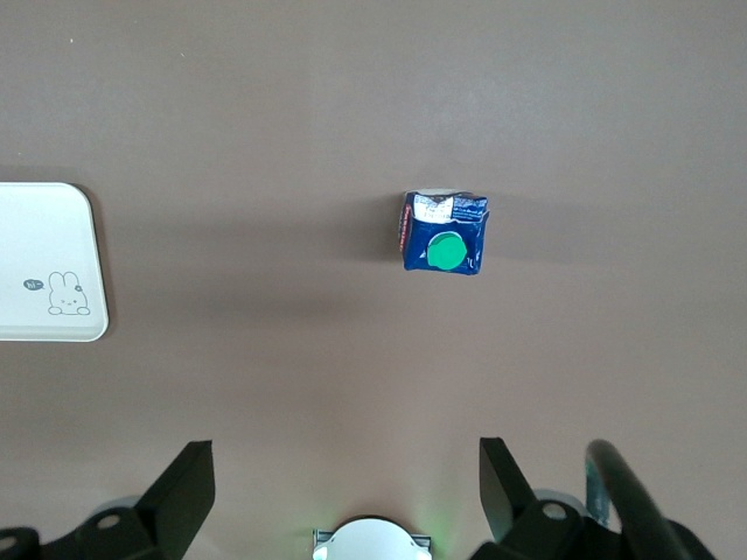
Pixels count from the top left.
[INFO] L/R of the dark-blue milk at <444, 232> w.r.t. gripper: right
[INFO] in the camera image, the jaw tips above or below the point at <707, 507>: above
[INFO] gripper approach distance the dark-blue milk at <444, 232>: 22.7 centimeters
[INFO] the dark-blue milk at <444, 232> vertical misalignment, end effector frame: 7.5 centimeters up
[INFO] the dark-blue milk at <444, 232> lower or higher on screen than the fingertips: higher
